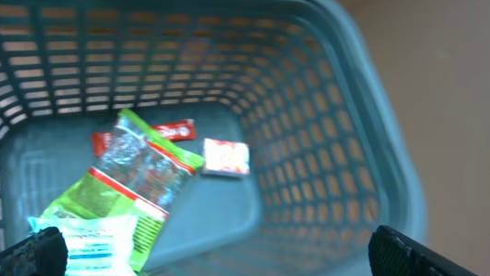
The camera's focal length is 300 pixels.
Is your hand currently to the right of the red bar wrapper seen at 178,131?
yes
Would moving right or moving left take the gripper away from the green snack bag seen at 135,178?
right
On the screen, to get to the red bar wrapper seen at 178,131, which vertical direction does the green snack bag seen at 135,178 need to take?
up
Would the gripper fingertips undershoot the red bar wrapper seen at 178,131 given a forward move of 36 in?
no
do the fingertips undershoot the green snack bag seen at 135,178 when the gripper goes 20 in forward?
no
